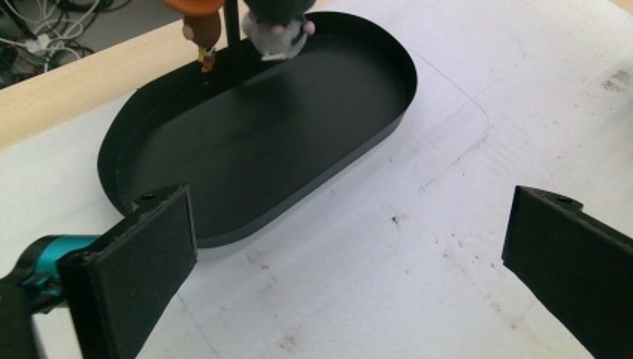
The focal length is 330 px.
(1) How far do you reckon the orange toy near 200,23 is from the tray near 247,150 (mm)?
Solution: 111
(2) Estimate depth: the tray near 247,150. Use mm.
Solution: 287
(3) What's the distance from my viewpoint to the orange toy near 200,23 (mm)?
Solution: 205
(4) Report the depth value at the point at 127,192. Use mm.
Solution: 257
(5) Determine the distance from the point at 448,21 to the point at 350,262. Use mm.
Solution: 328
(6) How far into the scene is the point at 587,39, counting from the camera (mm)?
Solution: 418
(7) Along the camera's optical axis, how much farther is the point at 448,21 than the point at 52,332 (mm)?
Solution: 186
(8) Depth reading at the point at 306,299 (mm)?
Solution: 240
